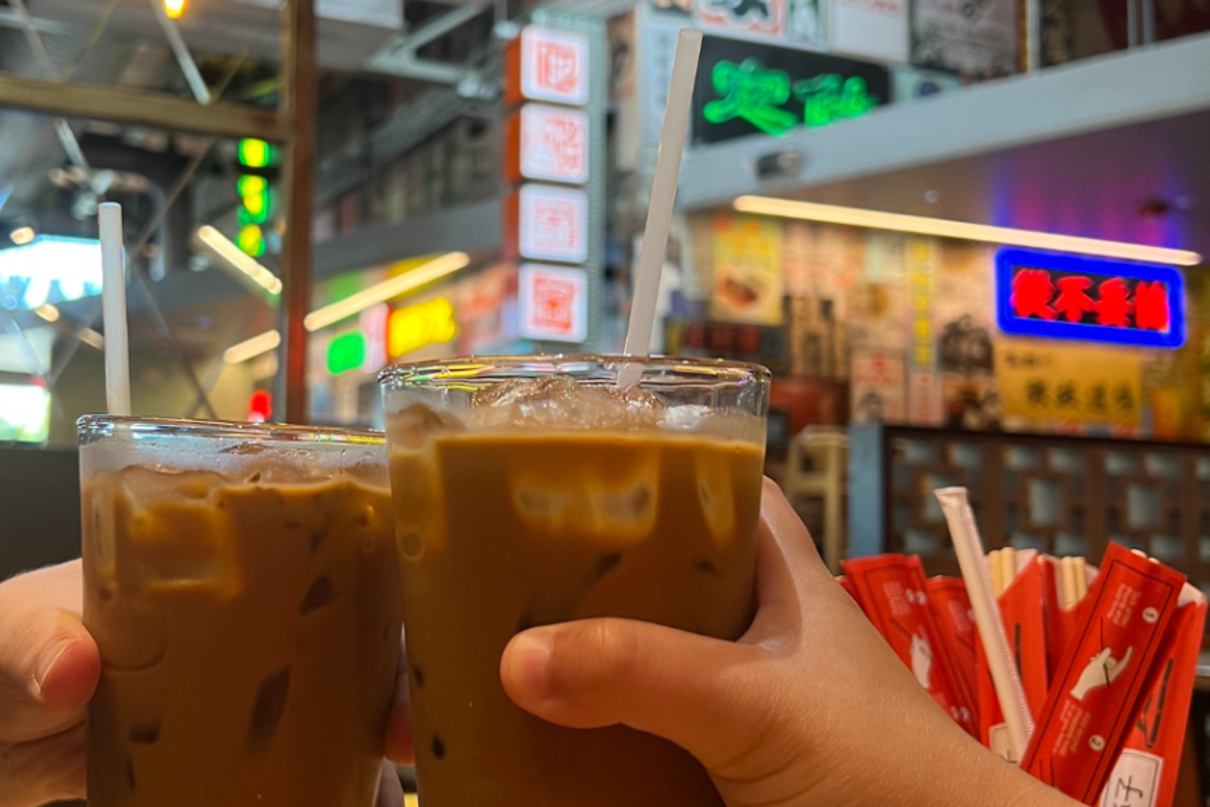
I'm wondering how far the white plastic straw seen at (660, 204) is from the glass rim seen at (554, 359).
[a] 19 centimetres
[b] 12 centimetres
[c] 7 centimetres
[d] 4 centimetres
d
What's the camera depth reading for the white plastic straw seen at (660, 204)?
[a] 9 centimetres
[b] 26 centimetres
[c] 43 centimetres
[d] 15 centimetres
c
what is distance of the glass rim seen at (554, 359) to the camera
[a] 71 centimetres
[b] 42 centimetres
b
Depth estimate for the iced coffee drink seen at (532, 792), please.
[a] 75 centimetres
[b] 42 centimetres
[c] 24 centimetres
b
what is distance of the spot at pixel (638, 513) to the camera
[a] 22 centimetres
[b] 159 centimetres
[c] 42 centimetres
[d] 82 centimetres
c
